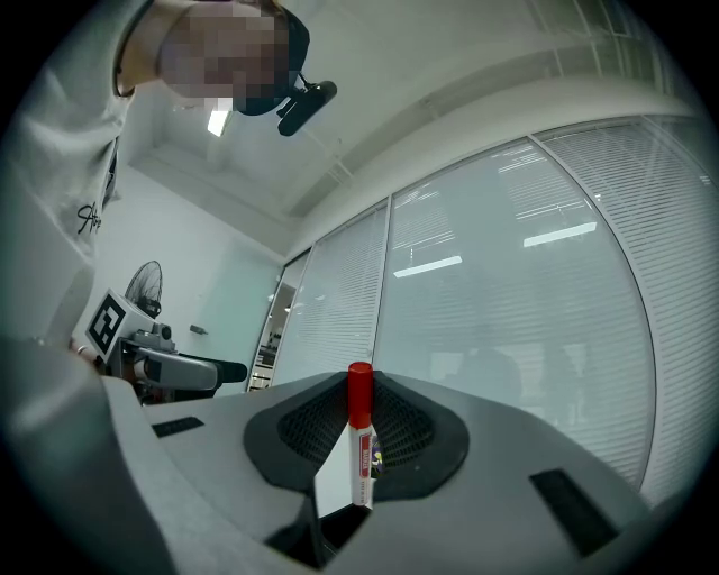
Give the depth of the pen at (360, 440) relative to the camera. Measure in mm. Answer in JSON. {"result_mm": 90}
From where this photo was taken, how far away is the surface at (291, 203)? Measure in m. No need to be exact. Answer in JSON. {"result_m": 2.57}
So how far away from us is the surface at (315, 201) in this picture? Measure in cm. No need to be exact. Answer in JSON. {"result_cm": 269}
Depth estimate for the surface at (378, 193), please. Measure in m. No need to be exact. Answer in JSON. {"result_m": 1.38}
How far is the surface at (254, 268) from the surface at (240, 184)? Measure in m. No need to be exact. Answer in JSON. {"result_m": 1.51}
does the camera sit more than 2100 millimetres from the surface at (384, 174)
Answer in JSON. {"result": false}
